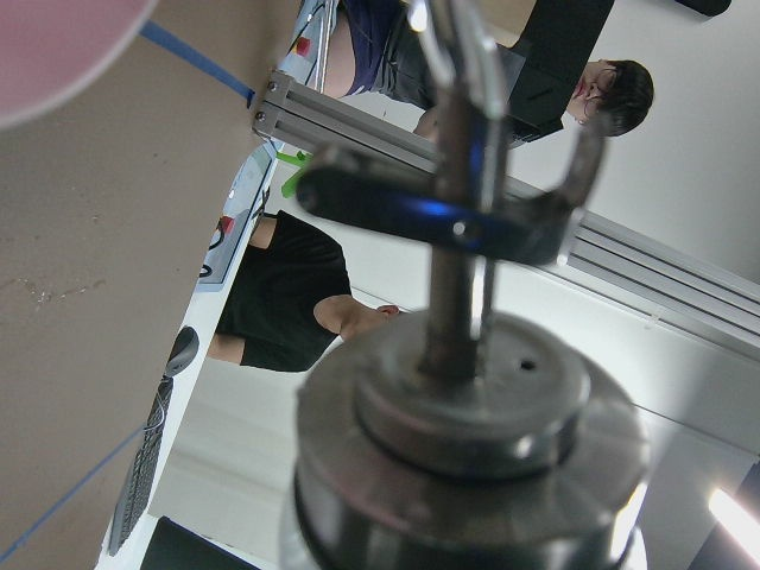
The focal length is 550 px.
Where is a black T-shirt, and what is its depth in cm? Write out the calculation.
Position in the image: (286, 278)
Opposite edges: (263, 367), (315, 228)
Apparent span = √((315 − 263)² + (367 − 228)²) = 148 px
Real span ≈ 44.7 cm
Distance from the camera = focal length × real span / apparent span = 550 × 44.7 / 148 = 166.1 cm
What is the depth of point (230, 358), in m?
1.619
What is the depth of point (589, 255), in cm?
58.6
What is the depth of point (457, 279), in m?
0.134
